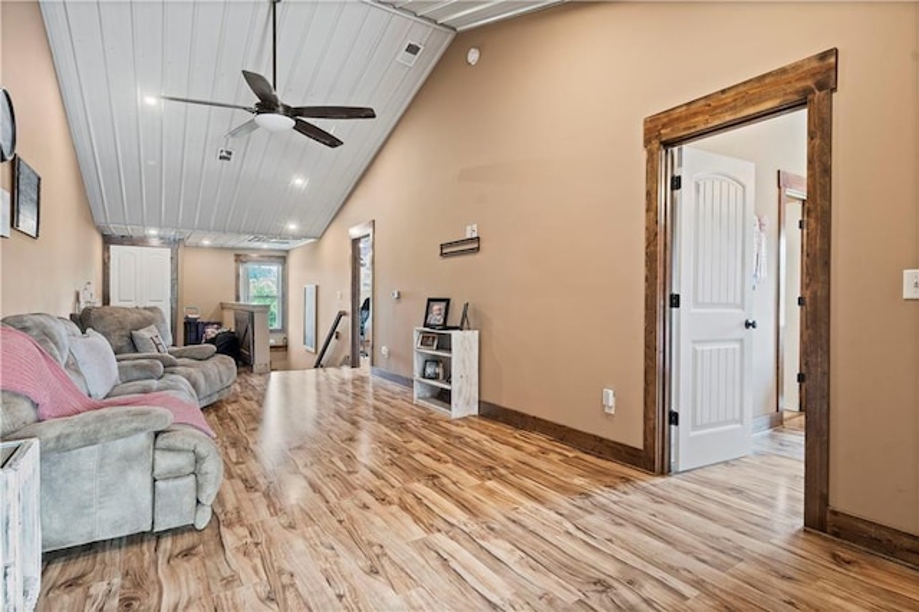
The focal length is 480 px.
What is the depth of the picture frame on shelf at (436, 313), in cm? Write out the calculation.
Edge pixels: (436, 297), (436, 328)
True span ≈ 33.0 cm
Apparent span = 328 - 297 = 31 px
Depth = focal length × true span / apparent span = 480 × 33.0 / 31 = 511.0 cm
